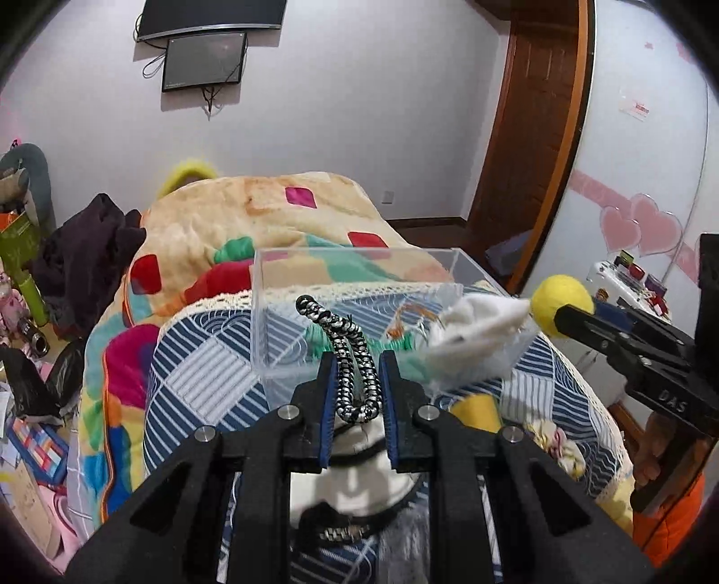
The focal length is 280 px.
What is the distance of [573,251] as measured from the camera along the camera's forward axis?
101.6 cm

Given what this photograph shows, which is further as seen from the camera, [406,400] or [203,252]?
[203,252]

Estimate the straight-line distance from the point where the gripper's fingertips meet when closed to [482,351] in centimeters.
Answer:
13.8

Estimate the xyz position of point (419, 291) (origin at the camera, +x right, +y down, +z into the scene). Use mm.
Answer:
(82, 1, 385)

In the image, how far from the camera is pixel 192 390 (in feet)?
0.656

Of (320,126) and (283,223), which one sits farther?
(320,126)

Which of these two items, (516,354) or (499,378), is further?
(499,378)

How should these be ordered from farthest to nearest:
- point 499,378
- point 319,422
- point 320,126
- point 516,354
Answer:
point 320,126
point 499,378
point 516,354
point 319,422

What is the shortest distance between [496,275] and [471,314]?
172.1 centimetres

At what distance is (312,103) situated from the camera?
123.5 centimetres

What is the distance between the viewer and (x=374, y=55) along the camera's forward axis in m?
1.170

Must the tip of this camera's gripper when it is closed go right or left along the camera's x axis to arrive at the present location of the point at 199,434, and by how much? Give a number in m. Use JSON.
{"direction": "left", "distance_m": 0.045}

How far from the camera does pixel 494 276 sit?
1745mm

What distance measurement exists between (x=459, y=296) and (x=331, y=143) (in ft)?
4.669

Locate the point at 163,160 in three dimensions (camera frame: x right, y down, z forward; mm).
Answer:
(-993, -657, 1013)

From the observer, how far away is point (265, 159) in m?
1.318

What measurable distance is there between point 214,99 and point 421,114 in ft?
4.286

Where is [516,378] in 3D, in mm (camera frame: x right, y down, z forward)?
(179, 102, 270)

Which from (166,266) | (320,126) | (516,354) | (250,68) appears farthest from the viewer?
(320,126)

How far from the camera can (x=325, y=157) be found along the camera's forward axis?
4.861 feet

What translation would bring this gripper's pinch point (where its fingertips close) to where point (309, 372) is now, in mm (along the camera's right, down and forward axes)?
(-31, 16, 32)

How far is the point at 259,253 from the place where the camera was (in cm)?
26.5

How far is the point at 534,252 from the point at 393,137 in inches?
43.95

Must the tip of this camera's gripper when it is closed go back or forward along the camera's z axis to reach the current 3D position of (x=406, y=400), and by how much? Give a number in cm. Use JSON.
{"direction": "back", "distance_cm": 4.6}

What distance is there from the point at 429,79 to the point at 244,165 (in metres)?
1.324

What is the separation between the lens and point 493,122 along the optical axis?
175.8cm

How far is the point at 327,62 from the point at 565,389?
1.652m
